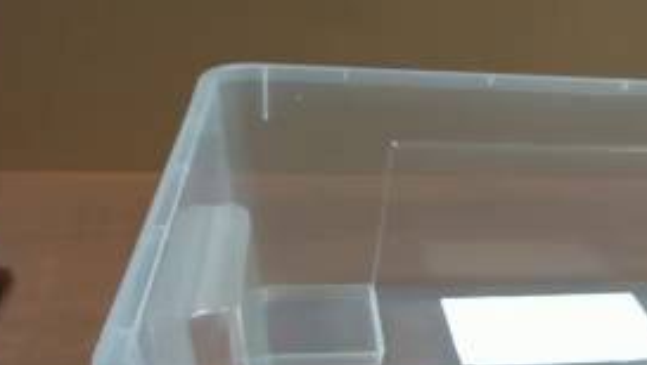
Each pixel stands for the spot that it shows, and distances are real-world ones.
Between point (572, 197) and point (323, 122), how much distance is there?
152mm

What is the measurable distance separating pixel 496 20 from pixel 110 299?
337 mm

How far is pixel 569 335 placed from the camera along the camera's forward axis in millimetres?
410

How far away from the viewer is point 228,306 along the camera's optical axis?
0.288 m

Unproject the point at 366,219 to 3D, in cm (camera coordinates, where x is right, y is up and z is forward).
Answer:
(2.5, -2.1, 44.0)

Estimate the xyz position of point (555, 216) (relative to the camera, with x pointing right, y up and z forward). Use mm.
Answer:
(138, -20, 444)

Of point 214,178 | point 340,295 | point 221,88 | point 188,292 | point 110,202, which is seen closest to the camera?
point 188,292

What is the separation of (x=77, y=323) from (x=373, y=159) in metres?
0.183

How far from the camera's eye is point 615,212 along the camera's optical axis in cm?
44.4

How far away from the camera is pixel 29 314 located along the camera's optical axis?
0.449 metres

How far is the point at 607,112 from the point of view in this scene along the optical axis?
41.9cm

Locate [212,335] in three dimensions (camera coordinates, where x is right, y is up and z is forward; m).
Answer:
(-0.036, -0.051, 0.264)

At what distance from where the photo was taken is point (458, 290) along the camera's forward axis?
0.453 m

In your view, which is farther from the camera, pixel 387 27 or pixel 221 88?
pixel 387 27

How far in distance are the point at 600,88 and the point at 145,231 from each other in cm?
28.1

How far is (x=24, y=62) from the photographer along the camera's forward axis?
0.595 m

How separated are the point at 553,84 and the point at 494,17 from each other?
178mm

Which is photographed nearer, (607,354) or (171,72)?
(607,354)

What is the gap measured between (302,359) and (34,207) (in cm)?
26.7

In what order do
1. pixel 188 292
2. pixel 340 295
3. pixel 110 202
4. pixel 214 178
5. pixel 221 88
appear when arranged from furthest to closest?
pixel 110 202, pixel 340 295, pixel 221 88, pixel 214 178, pixel 188 292

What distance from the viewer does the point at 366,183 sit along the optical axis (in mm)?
432

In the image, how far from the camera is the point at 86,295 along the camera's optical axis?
1.532 ft

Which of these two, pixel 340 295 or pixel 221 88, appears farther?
pixel 340 295
